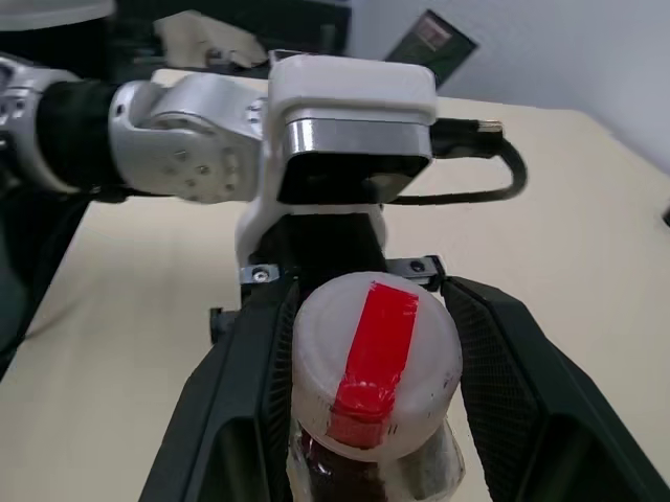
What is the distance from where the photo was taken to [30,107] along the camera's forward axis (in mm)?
210

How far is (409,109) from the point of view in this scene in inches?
4.47

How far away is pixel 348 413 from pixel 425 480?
0.138 ft

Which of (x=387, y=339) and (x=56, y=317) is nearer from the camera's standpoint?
(x=387, y=339)

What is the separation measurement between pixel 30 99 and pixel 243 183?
11.6cm

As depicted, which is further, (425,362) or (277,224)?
(277,224)

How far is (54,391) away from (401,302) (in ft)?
0.864

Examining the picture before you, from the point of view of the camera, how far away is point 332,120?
111 millimetres

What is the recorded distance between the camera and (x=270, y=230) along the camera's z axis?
0.535 ft

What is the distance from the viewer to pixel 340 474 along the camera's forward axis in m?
0.094

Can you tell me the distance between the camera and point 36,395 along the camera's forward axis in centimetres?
25.3

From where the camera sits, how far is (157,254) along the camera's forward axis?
0.351 metres

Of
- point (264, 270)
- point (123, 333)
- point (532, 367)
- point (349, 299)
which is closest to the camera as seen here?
point (532, 367)

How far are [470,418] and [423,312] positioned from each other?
0.023 m

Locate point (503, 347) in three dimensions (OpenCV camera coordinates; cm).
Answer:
(2.9, 1.7, 7.0)

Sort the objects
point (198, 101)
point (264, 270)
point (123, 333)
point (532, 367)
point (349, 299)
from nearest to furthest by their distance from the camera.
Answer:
point (532, 367)
point (349, 299)
point (264, 270)
point (198, 101)
point (123, 333)

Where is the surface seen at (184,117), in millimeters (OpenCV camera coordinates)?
(-69, -63, 197)

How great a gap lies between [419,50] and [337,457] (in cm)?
107.4

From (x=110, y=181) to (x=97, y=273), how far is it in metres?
0.133

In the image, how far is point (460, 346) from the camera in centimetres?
8.7

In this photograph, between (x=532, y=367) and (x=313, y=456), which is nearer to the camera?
(x=532, y=367)

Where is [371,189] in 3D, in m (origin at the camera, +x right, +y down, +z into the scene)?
(0.014, -0.020, 0.139)

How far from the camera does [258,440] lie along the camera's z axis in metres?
0.061
